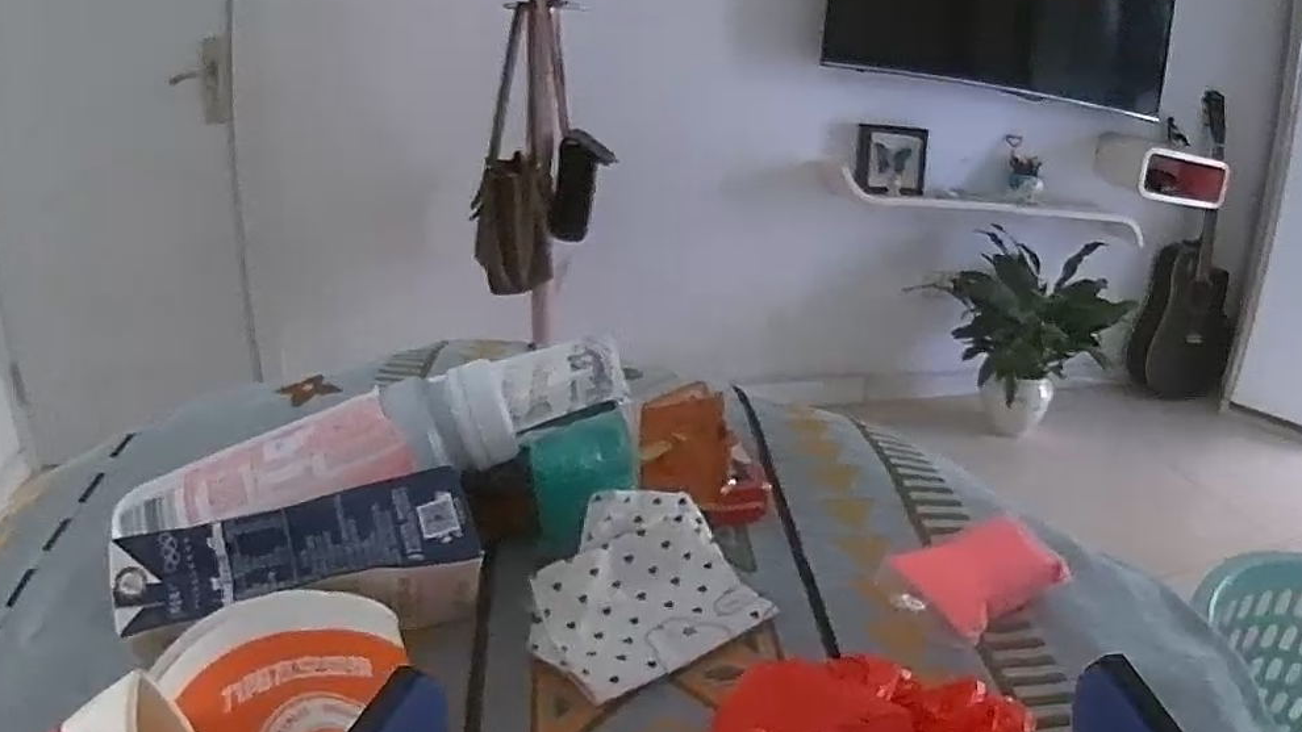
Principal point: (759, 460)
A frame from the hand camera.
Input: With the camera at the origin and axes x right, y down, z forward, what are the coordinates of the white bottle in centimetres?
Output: (-10.6, -1.2, 28.9)
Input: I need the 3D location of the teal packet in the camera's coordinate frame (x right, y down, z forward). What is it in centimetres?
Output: (-7.1, 1.0, 30.5)
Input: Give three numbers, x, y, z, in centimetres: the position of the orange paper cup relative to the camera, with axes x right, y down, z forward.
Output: (-13.3, 6.7, 17.9)
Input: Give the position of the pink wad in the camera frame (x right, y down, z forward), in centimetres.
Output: (9.5, 5.3, 34.2)
